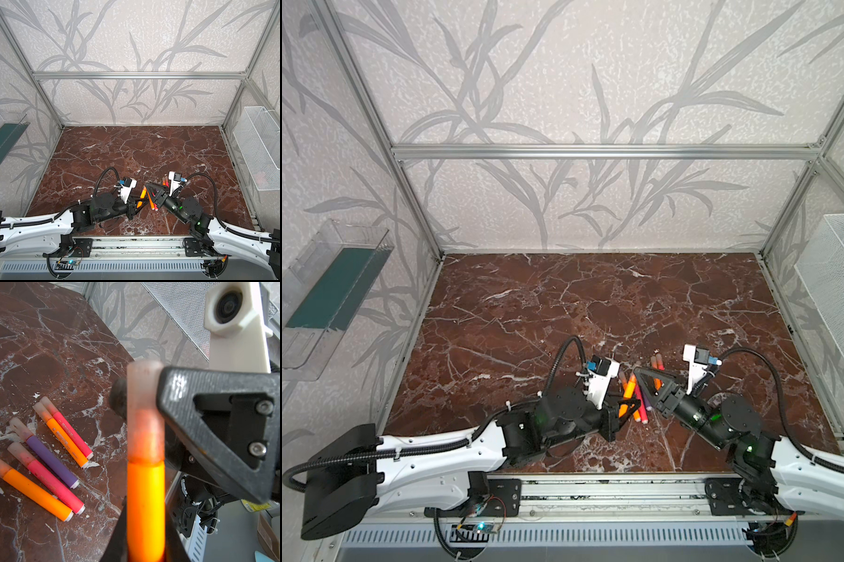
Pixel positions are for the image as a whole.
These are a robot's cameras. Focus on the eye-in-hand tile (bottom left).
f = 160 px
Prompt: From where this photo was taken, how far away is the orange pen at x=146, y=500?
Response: About 5.9 cm.

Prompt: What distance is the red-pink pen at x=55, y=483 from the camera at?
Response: About 23.3 cm.

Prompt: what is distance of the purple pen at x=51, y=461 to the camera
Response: About 24.6 cm.

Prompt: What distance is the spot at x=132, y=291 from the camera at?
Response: About 61.2 cm.

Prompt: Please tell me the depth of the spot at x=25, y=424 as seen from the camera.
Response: About 26.3 cm.

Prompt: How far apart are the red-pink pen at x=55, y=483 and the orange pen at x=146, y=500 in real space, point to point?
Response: About 22.1 cm.

